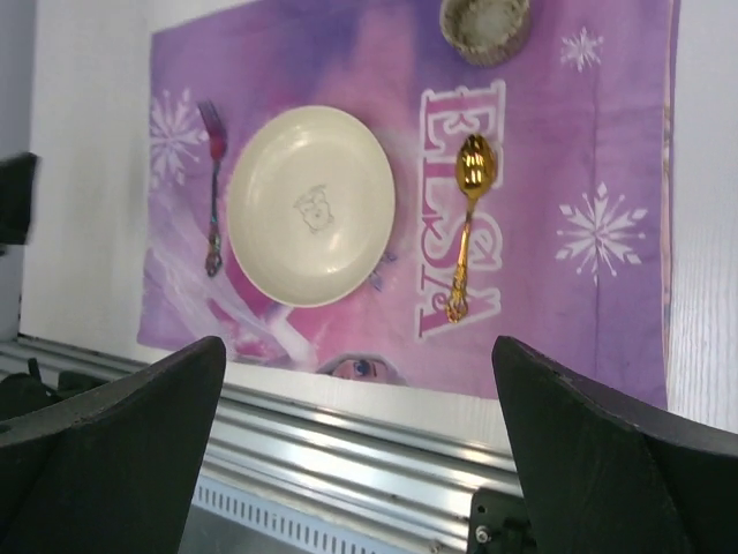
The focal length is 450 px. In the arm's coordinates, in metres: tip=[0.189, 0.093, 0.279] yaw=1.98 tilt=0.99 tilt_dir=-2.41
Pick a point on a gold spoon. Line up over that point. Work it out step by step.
Gold spoon: at (475, 161)
Going straight down, the gripper lands at: (497, 317)
Gap right in the image ≈ -0.013 m
Gap up in the image ≈ 0.132 m
Image right, in the arm's axes = (cos(yaw), sin(yaw)) = (cos(1.98), sin(1.98)) = (-0.398, 0.917)
Image up, in the arm's axes = (-sin(yaw), cos(yaw)) = (-0.917, -0.398)
Move = gap right * image right + gap up * image up = -0.013 * (-0.398, 0.917) + 0.132 * (-0.917, -0.398) = (-0.116, -0.064) m
Goal = tip + move = (0.189, 0.093) + (-0.116, -0.064) = (0.073, 0.029) m
Length of the move = sqrt((-0.116)^2 + (-0.064)^2) = 0.132 m
Lined up before the move (within 0.02 m)? 0.132 >= 0.02, so no
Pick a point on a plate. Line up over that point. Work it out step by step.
Plate: at (311, 195)
Going straight down, the gripper lands at: (497, 317)
Gap right in the image ≈ -0.186 m
Gap up in the image ≈ 0.123 m
Image right, in the arm's axes = (cos(yaw), sin(yaw)) = (cos(1.98), sin(1.98)) = (-0.398, 0.917)
Image up, in the arm's axes = (-sin(yaw), cos(yaw)) = (-0.917, -0.398)
Move = gap right * image right + gap up * image up = -0.186 * (-0.398, 0.917) + 0.123 * (-0.917, -0.398) = (-0.039, -0.220) m
Goal = tip + move = (0.189, 0.093) + (-0.039, -0.220) = (0.150, -0.127) m
Length of the move = sqrt((-0.039)^2 + (-0.220)^2) = 0.223 m
Lined up before the move (within 0.02 m)? 0.223 >= 0.02, so no
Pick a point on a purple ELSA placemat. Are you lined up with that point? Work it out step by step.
Purple ELSA placemat: at (570, 264)
Going straight down, the gripper lands at: (497, 317)
Gap right in the image ≈ 0.059 m
Gap up in the image ≈ 0.043 m
Image right, in the arm's axes = (cos(yaw), sin(yaw)) = (cos(1.98), sin(1.98)) = (-0.398, 0.917)
Image up, in the arm's axes = (-sin(yaw), cos(yaw)) = (-0.917, -0.398)
Move = gap right * image right + gap up * image up = 0.059 * (-0.398, 0.917) + 0.043 * (-0.917, -0.398) = (-0.063, 0.037) m
Goal = tip + move = (0.189, 0.093) + (-0.063, 0.037) = (0.126, 0.130) m
Length of the move = sqrt((-0.063)^2 + 0.037^2) = 0.073 m
Lined up (within 0.02 m)? 0.073 >= 0.02, so no
